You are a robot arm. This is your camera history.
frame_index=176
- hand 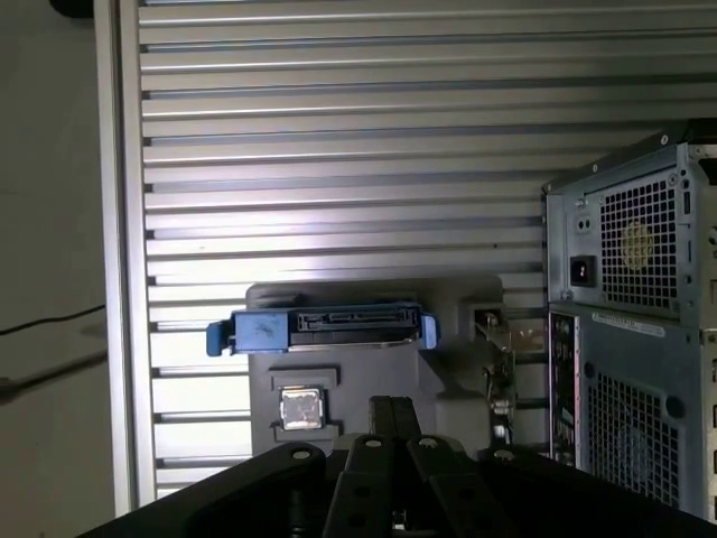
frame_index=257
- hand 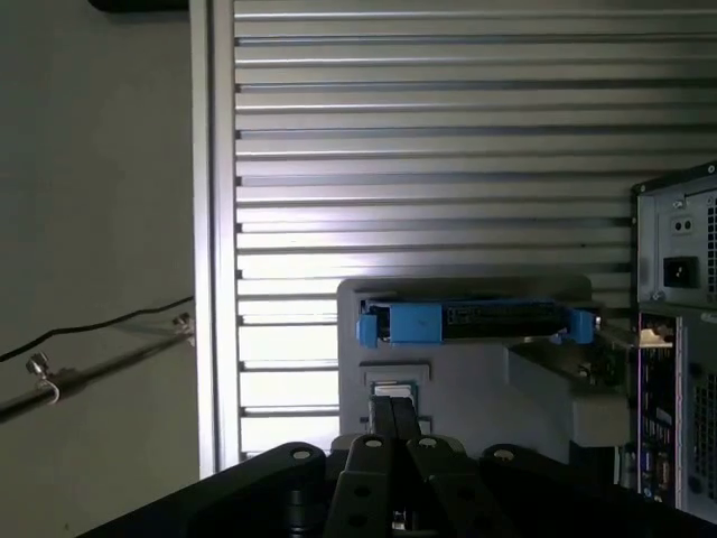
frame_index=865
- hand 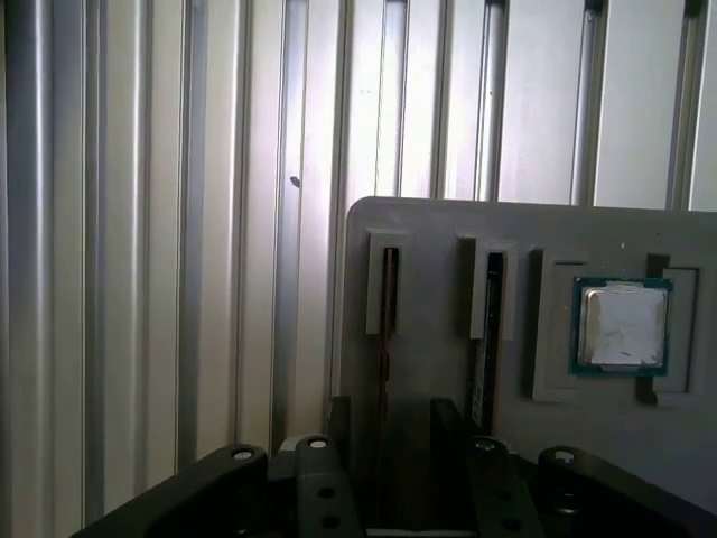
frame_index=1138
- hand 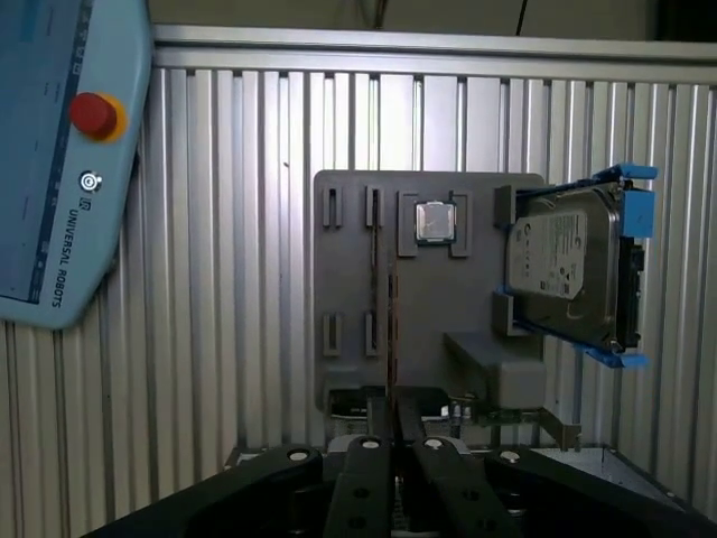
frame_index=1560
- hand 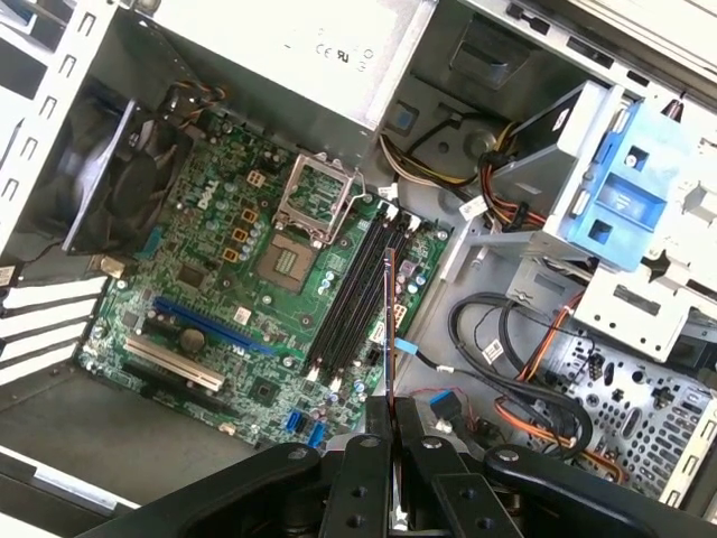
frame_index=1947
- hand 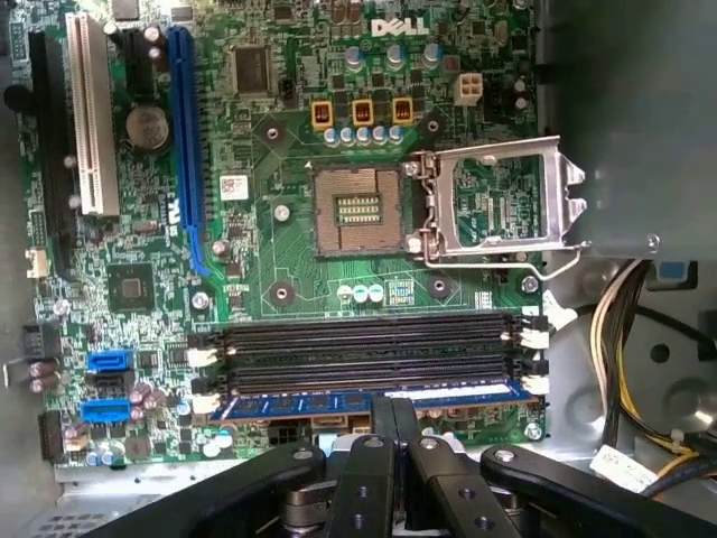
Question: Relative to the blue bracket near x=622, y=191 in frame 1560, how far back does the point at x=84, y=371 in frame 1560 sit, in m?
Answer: approx. 0.141 m

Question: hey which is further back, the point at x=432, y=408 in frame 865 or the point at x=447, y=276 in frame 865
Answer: the point at x=447, y=276 in frame 865

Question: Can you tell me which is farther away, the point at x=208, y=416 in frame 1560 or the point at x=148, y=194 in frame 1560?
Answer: the point at x=208, y=416 in frame 1560

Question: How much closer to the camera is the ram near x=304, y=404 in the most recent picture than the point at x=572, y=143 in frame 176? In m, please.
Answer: 0.187 m

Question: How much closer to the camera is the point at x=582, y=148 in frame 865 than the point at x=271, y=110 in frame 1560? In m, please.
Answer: 0.124 m

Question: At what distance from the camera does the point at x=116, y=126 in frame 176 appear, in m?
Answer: approx. 0.377 m

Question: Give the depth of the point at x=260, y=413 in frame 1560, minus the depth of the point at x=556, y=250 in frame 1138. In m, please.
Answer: 0.075 m

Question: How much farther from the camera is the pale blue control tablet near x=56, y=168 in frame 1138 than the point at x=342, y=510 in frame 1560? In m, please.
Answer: 0.260 m

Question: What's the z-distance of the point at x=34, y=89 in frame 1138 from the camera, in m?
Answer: approx. 0.339 m

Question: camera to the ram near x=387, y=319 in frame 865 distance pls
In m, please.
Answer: approx. 0.167 m

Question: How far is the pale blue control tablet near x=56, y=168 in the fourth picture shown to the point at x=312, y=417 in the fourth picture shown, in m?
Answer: approx. 0.294 m

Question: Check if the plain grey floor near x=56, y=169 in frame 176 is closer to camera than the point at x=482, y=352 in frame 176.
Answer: no

